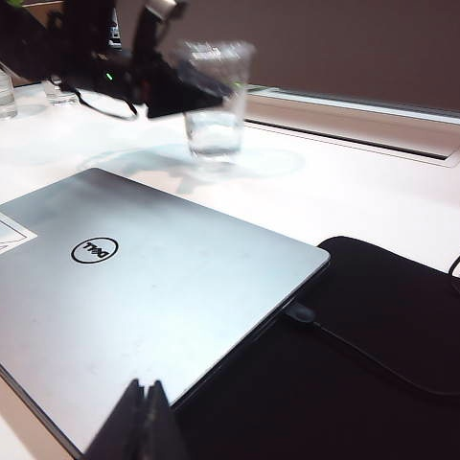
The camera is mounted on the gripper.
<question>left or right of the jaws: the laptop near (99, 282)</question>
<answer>left</answer>
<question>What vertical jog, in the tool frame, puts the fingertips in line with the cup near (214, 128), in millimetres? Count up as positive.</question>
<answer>-86</answer>
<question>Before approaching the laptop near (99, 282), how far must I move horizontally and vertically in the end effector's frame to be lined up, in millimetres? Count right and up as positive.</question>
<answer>[-64, -129]</answer>
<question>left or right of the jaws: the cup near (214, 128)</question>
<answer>right</answer>
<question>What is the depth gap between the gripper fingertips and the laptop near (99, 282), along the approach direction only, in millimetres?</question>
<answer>201</answer>
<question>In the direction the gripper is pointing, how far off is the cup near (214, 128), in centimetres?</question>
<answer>43.5</answer>
